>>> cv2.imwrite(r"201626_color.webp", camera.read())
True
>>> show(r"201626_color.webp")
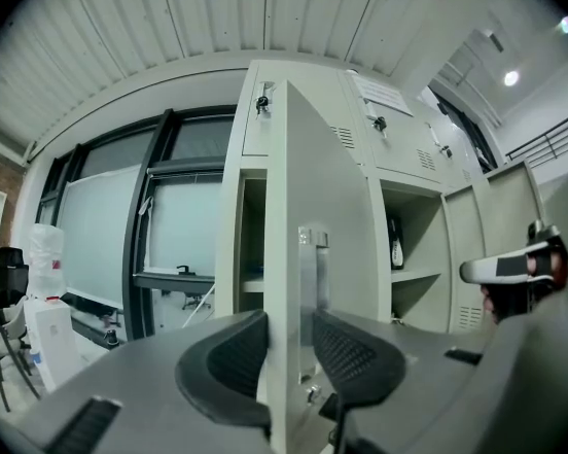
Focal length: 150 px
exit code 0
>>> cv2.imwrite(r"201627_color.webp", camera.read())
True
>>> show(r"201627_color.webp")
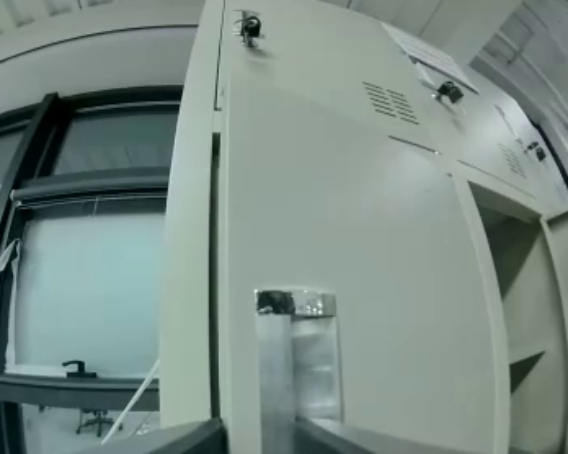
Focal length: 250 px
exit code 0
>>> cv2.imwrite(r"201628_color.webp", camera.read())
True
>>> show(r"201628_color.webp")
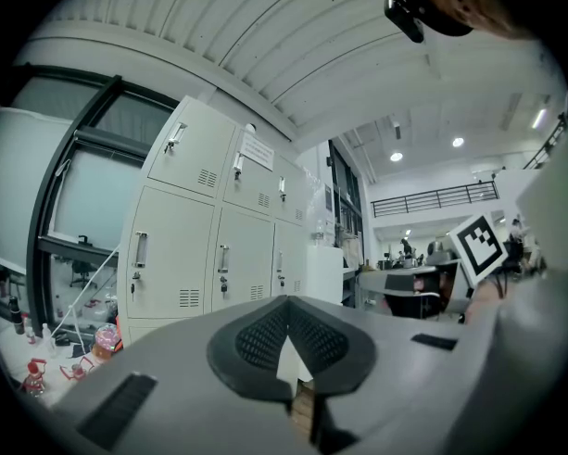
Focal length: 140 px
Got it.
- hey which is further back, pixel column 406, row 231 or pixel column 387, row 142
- pixel column 406, row 231
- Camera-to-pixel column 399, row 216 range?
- about 4.84 m
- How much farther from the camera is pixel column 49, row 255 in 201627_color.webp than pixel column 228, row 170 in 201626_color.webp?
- 0.50 m
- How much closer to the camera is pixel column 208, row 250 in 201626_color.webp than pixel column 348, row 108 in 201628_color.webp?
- 0.17 m
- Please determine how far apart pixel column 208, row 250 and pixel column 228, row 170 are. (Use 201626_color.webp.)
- about 0.86 m
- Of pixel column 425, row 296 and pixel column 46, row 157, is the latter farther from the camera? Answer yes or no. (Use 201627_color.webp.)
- yes
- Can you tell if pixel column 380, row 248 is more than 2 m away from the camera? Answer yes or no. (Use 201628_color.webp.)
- yes
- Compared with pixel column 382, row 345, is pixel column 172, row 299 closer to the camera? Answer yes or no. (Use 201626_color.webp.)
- no
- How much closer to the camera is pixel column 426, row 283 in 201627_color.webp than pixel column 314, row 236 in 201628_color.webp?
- 0.93 m
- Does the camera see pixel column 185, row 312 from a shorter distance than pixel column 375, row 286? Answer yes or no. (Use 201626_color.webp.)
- no
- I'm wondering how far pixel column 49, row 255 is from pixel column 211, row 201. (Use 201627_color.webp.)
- about 1.10 m
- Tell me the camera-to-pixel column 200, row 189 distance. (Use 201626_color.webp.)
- about 1.08 m
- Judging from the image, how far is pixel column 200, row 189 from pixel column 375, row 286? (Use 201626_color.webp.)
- about 1.21 m
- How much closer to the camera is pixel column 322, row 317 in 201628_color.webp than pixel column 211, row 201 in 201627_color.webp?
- 0.10 m
